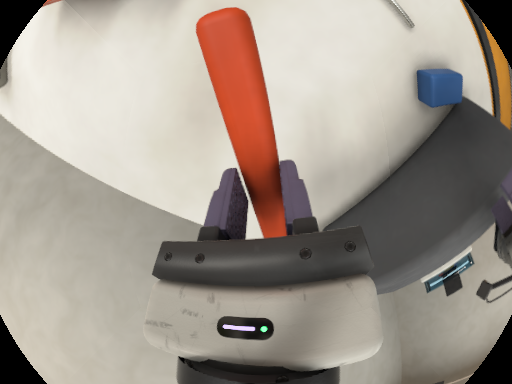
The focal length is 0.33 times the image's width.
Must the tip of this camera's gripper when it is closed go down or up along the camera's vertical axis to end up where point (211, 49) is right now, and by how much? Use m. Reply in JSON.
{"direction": "up", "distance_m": 0.064}

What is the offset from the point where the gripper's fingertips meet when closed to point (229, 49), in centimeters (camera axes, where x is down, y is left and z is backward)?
(-6.3, 1.8, 6.9)

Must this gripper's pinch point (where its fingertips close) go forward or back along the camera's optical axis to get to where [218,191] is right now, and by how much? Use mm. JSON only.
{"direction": "back", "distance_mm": 26}

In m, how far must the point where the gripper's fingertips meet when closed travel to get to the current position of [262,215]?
0.036

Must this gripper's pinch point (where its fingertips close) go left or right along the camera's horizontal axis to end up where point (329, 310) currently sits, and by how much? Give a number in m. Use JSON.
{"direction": "right", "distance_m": 0.018}

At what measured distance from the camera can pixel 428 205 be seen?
0.225 meters

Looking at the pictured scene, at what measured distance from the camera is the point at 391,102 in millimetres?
227

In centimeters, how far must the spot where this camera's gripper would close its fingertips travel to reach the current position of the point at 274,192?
1.2

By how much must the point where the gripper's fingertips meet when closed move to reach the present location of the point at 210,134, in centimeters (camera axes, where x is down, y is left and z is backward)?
(-10.4, 9.3, -17.8)

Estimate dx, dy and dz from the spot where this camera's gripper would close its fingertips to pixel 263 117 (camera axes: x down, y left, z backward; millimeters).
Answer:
(-36, 1, 40)

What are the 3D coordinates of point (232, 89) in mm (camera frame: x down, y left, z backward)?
(-54, 12, -78)

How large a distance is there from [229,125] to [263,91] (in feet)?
0.093

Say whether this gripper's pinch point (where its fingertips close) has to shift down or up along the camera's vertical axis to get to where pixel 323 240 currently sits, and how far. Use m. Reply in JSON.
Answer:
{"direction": "down", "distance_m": 0.025}

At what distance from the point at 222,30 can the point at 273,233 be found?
17.4 cm

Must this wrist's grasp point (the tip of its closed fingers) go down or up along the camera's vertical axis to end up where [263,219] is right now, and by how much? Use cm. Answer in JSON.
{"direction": "down", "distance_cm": 3.2}

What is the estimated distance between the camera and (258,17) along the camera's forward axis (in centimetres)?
15.7

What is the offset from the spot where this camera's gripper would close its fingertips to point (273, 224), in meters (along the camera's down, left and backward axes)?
(0.038, -0.012, -0.032)

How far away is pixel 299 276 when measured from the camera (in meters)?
0.053

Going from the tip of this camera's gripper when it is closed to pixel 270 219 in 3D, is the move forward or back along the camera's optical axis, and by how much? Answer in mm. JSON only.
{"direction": "forward", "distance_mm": 26}

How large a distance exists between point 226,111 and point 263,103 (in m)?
0.021
